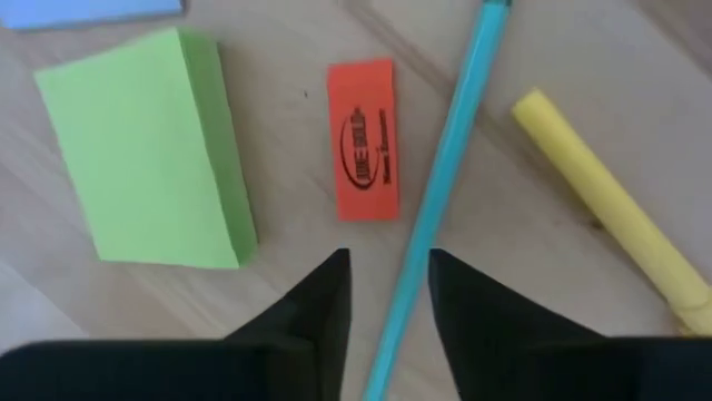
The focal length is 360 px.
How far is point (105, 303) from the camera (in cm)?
16.3
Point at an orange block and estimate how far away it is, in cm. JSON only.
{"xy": [364, 140], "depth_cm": 11.3}
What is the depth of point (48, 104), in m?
0.134
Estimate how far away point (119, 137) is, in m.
0.123
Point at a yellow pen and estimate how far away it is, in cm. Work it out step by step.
Pixel: (612, 212)
Edges: (604, 227), (635, 201)
Apparent span = sqrt((635 - 604)^2 + (227 - 201)^2) = 40 px
Physical span: about 1.1 cm
Depth = focal length * physical span / apparent span = 360 * 1.1 / 40 = 9.9 cm
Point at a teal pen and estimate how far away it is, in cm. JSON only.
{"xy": [438, 191], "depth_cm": 11.3}
